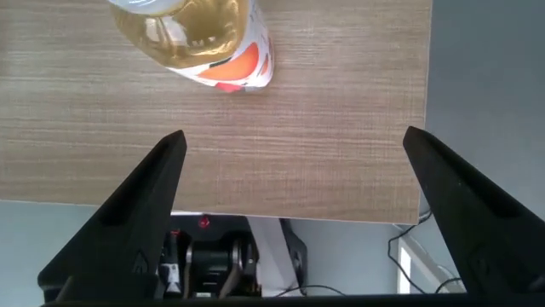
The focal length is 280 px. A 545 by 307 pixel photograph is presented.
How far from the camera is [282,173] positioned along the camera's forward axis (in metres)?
0.270

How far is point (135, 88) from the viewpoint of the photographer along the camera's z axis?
28.4cm

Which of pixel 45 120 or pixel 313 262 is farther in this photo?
pixel 313 262

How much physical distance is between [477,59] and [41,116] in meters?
1.114

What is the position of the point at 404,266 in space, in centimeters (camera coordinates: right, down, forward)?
(44.8, 38.4, 93.8)

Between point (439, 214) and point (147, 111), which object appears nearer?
point (439, 214)

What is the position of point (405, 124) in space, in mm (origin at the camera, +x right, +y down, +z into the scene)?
(123, -25, 254)

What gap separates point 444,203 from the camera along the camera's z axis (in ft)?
0.313

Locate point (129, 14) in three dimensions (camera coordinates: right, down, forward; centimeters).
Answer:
(-5.9, -5.8, 11.5)

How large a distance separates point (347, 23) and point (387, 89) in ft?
0.230

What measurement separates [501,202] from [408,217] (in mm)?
199

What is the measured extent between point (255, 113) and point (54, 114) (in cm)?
22.0

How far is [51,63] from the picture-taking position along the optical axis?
0.972ft

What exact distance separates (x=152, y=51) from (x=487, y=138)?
3.547ft

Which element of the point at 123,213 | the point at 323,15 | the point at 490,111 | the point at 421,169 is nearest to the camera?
the point at 123,213

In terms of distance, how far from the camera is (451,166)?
0.302ft

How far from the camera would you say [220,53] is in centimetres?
13.8

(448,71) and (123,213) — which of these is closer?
(123,213)

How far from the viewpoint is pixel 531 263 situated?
0.065 metres

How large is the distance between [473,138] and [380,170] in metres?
0.858

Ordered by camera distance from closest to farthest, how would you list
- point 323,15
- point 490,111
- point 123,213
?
point 123,213
point 323,15
point 490,111

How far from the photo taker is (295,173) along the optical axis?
26.9cm

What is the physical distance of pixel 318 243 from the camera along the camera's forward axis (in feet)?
3.302
